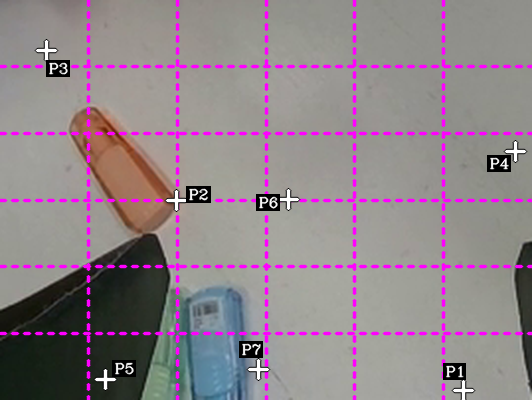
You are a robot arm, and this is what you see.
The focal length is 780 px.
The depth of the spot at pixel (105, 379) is 12 centimetres.
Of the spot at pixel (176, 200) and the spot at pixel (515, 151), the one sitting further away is the spot at pixel (176, 200).
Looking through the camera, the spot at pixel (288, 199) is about 38 centimetres away.
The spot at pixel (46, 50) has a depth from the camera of 48 centimetres.
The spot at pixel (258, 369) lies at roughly 36 centimetres from the camera.
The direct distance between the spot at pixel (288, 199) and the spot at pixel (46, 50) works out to 19 centimetres.
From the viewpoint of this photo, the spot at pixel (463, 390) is 32 centimetres away.
